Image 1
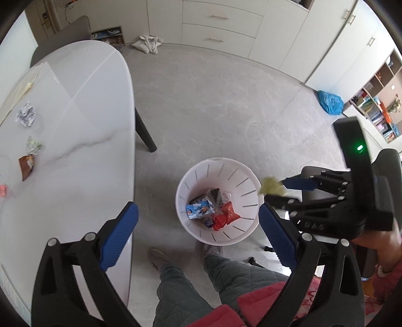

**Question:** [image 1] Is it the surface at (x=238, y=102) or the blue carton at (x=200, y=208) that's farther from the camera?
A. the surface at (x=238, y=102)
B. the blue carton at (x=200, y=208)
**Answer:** A

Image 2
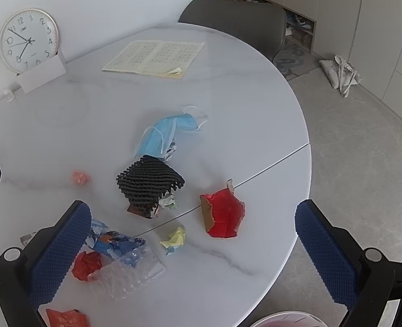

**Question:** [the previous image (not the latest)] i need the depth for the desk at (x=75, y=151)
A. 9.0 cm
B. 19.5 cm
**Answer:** B

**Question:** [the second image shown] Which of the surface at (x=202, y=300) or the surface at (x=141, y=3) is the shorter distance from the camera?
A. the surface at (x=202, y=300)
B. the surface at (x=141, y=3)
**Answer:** A

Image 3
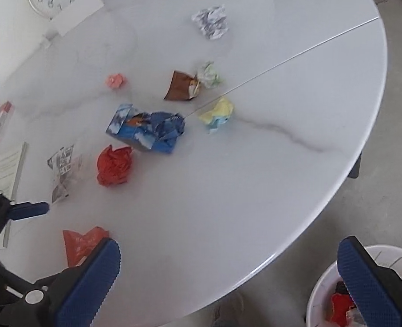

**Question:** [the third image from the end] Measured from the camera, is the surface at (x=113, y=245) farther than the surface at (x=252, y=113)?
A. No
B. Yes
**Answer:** A

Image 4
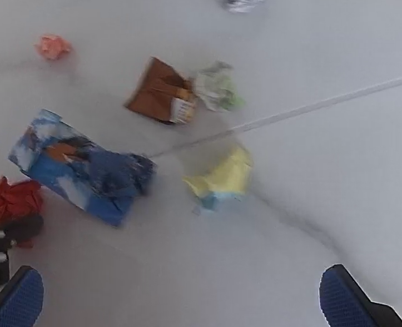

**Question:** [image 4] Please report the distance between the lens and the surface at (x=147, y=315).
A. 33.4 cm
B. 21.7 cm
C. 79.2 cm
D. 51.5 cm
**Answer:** B

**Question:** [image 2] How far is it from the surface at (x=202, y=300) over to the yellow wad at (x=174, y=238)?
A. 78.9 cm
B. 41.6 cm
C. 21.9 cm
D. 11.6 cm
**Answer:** D

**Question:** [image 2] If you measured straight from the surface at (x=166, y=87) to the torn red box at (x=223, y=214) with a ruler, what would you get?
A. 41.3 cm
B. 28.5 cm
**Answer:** A

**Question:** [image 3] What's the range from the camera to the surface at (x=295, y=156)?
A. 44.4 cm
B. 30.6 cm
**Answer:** B

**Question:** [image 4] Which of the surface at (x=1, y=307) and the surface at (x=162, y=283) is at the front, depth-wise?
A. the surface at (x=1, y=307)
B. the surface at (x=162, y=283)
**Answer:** A

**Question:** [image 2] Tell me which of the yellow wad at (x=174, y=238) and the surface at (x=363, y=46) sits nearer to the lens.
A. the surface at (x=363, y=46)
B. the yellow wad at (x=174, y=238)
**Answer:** B

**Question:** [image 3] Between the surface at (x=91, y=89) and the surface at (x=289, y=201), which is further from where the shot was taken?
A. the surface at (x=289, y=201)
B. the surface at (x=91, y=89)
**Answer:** B

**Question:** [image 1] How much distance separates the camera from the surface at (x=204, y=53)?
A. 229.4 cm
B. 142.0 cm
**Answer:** B

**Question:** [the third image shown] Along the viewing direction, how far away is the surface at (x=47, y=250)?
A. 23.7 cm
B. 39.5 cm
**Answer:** B

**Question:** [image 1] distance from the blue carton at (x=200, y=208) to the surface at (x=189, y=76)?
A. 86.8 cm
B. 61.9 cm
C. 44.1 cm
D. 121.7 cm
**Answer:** D

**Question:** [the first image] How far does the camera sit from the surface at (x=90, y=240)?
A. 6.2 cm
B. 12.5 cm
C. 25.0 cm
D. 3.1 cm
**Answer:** A

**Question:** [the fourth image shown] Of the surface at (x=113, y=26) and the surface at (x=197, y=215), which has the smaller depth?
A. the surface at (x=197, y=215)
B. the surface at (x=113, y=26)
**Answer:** A

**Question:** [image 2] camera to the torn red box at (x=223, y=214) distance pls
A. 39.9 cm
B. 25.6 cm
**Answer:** A

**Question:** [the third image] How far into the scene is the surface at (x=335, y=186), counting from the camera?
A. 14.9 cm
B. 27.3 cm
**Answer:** B

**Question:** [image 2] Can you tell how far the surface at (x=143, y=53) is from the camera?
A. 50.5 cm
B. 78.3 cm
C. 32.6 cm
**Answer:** B

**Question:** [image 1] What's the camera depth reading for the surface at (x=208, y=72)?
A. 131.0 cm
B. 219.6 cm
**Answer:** A

